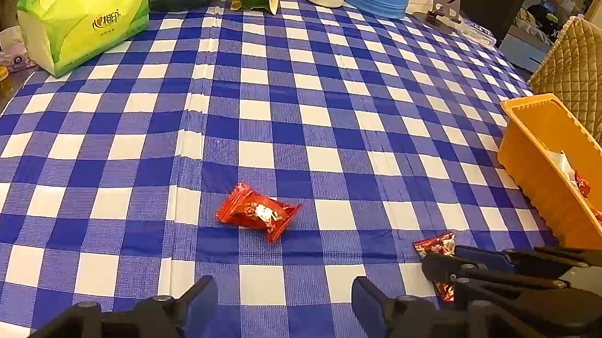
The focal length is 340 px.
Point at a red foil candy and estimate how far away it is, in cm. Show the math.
Pixel: (247, 208)
Edges: (226, 198), (287, 224)
Apparent span = sqrt((287 - 226)^2 + (224 - 198)^2) = 66 px
True span ≈ 4.5 cm
Distance from the camera = focal length * true span / apparent span = 340 * 4.5 / 66 = 23.2 cm
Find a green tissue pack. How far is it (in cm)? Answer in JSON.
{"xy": [91, 8], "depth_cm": 27.1}
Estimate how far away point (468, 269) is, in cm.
18.4
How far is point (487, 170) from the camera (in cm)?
32.8
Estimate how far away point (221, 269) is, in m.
0.210
